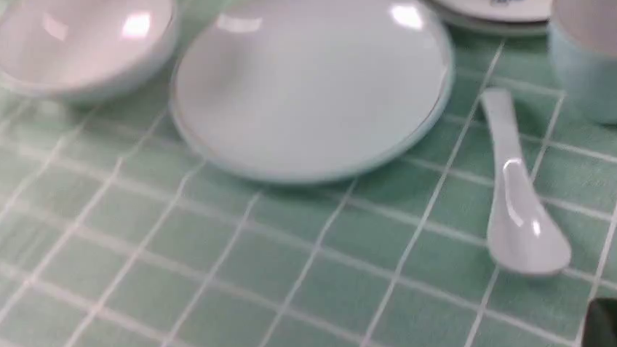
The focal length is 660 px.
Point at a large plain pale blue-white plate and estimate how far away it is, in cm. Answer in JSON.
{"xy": [313, 81], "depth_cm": 42.8}
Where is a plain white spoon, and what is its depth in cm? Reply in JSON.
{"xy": [526, 241], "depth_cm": 34.1}
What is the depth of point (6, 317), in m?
0.364
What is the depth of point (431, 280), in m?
0.350
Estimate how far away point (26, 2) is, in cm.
47.5
